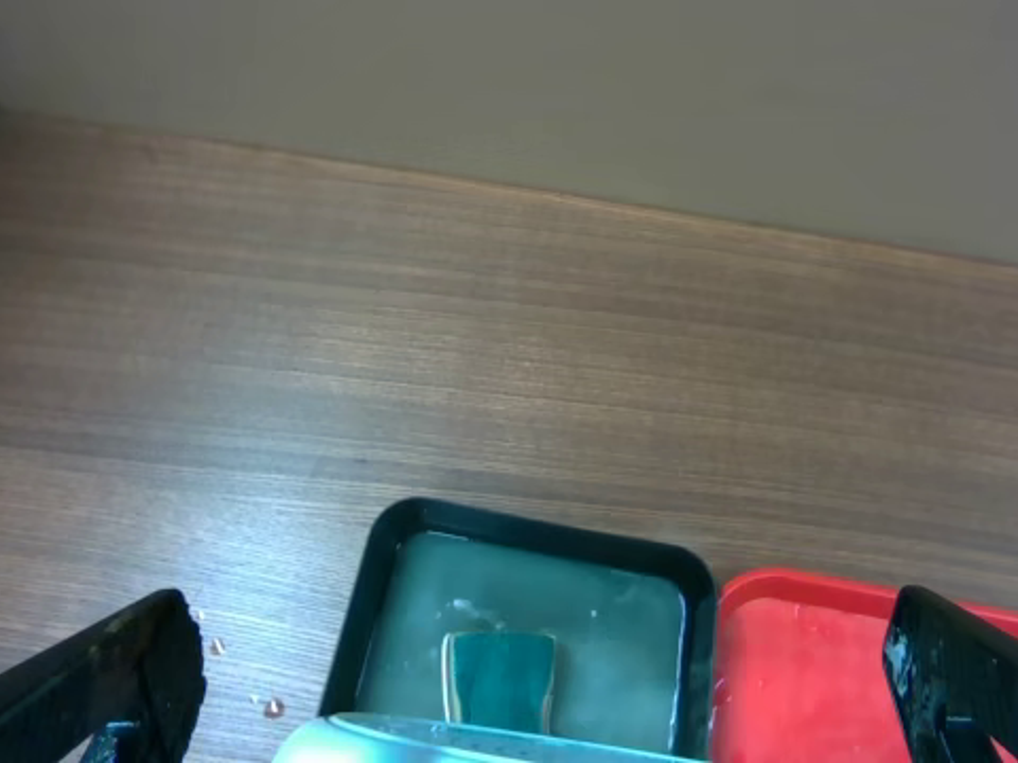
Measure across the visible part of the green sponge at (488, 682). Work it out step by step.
True size ≈ 5.4 cm
Edges: (444, 682), (552, 682)
Size in pixels = 552 - 444 = 108 px
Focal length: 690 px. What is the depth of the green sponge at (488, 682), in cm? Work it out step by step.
Depth = focal length * true size / size in pixels = 690 * 5.4 / 108 = 34.5 cm
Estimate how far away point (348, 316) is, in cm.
48.3
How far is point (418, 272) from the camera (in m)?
0.503
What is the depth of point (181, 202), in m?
0.528
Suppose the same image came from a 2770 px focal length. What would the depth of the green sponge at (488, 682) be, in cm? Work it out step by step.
Depth = focal length * true size / size in pixels = 2770 * 5.4 / 108 = 138.5 cm
